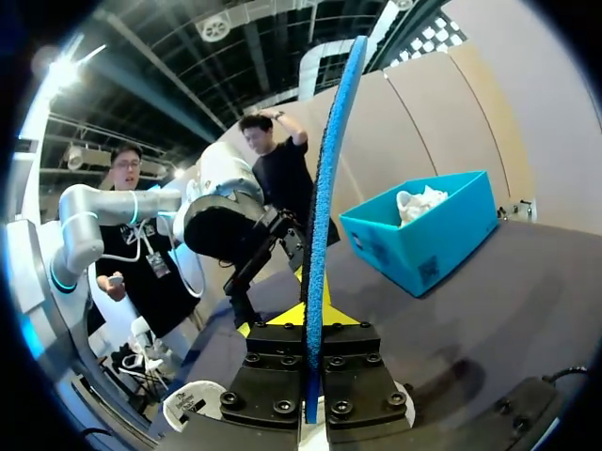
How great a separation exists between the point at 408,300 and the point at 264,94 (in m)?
5.983

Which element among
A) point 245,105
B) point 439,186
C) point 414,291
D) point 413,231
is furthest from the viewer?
point 245,105

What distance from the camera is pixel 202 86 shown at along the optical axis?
321.3 centimetres

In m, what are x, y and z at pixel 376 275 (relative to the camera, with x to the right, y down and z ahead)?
(0.153, 0.110, 0.464)

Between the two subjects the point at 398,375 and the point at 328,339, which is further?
the point at 398,375

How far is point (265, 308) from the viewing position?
57.3 centimetres

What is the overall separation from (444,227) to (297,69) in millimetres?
5467

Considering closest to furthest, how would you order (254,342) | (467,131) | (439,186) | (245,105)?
(254,342) → (439,186) → (467,131) → (245,105)

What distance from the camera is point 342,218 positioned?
0.591 meters

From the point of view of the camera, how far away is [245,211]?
0.688ft

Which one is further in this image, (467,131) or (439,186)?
(467,131)

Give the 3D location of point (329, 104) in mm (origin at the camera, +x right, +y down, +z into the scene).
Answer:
(143, -1193, 1595)

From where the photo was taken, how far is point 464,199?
0.299 metres

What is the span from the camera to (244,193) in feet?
0.856

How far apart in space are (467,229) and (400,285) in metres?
0.184

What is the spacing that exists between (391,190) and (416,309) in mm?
471

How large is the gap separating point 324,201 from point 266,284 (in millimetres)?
778

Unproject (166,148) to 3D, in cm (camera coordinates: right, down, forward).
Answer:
(-441.8, -246.2, 433.9)

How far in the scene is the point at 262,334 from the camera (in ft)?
0.247

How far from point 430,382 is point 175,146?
6.816 metres

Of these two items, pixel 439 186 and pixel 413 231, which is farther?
pixel 439 186

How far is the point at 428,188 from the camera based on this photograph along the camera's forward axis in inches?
19.22

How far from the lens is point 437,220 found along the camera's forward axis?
0.293 meters
